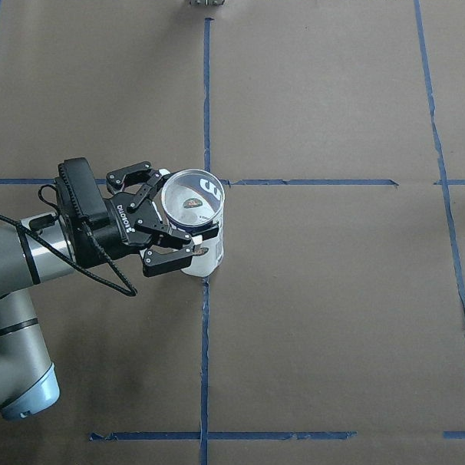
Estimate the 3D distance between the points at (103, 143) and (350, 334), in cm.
51.9
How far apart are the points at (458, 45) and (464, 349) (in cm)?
56.7
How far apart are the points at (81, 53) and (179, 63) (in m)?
0.181
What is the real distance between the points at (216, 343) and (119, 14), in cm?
65.5
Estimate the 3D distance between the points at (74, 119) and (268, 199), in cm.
36.9
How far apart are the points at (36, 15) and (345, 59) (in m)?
0.589
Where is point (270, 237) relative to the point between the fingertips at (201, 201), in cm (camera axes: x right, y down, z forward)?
10.5, 4.3, 18.2
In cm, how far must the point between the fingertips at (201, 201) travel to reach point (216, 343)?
23.4
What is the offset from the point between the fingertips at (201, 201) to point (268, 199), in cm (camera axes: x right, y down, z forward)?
10.5, -2.0, 21.0
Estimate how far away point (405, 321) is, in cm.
81.8
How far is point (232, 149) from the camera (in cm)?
92.3
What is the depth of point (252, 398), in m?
0.776
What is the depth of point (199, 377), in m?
0.785
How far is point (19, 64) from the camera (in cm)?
97.7
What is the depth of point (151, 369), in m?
0.789
